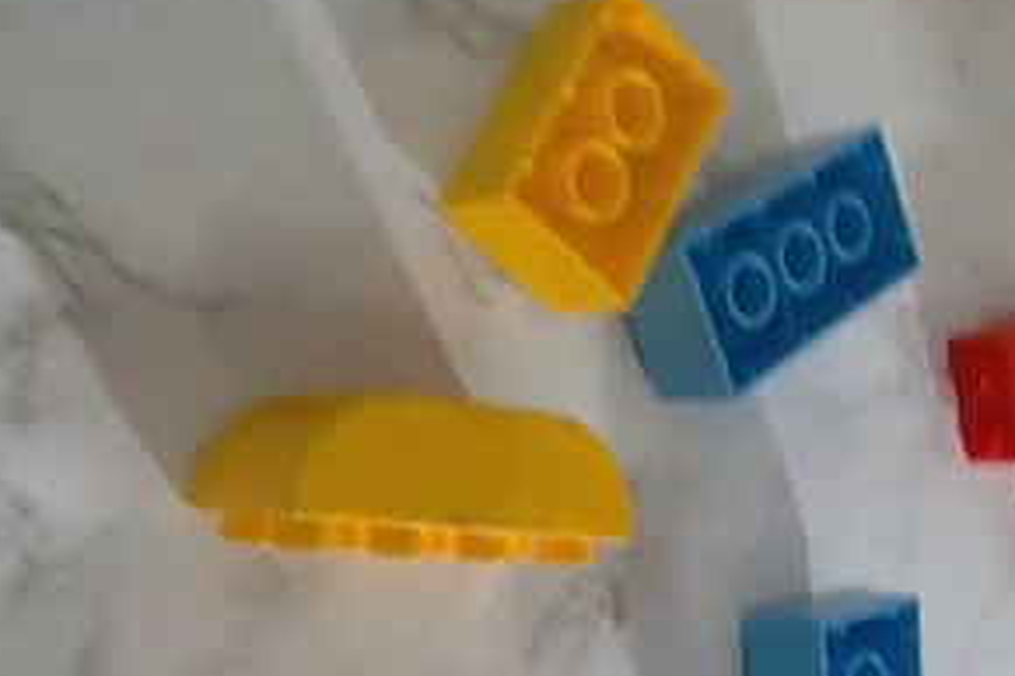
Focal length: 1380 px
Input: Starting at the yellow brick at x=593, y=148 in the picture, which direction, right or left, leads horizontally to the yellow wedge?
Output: left
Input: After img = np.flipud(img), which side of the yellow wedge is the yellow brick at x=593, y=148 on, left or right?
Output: right
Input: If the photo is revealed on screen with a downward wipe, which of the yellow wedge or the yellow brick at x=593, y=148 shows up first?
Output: the yellow brick
